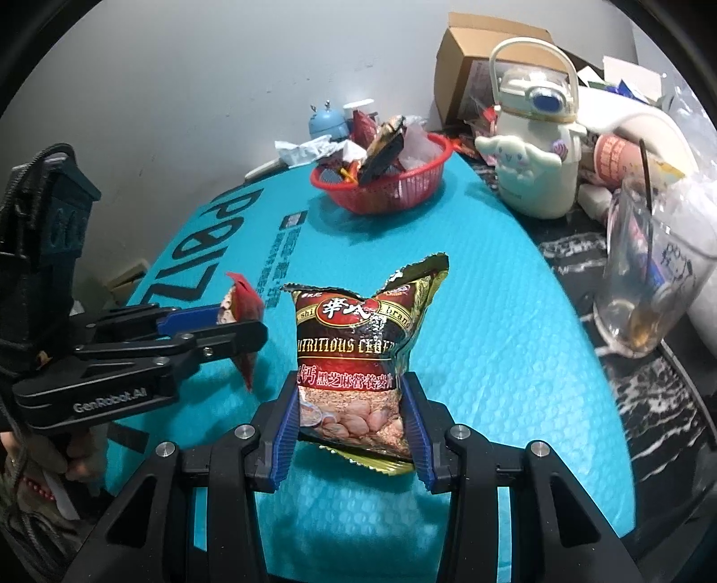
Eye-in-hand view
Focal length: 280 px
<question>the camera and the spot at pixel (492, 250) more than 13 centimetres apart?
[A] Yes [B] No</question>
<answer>[A] Yes</answer>
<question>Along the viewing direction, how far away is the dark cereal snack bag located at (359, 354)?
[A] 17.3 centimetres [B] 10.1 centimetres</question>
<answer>[B] 10.1 centimetres</answer>
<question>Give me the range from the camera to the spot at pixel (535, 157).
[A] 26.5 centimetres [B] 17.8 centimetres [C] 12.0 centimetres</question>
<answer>[B] 17.8 centimetres</answer>
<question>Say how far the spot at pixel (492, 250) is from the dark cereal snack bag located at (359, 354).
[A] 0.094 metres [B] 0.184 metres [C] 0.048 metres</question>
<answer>[B] 0.184 metres</answer>
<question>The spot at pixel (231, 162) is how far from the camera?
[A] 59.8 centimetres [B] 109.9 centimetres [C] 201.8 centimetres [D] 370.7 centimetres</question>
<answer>[A] 59.8 centimetres</answer>
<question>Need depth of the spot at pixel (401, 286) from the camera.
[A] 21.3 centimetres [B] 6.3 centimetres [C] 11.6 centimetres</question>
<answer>[C] 11.6 centimetres</answer>
